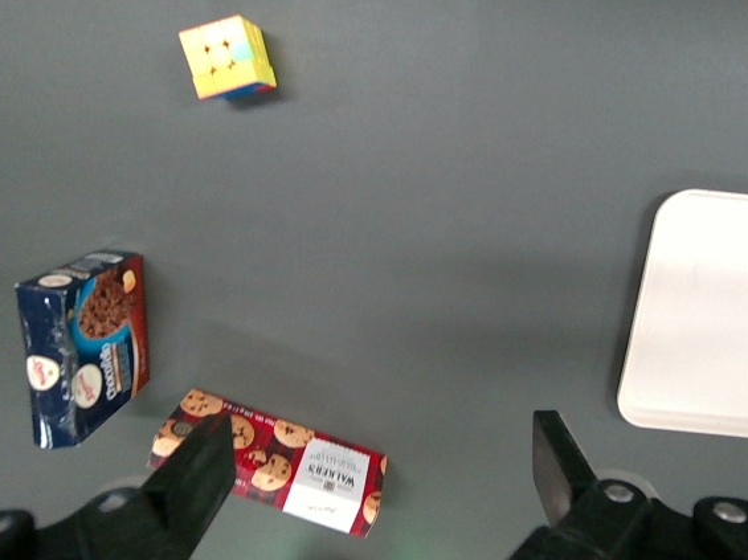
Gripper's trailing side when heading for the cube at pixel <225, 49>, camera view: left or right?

right

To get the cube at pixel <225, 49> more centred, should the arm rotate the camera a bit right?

no

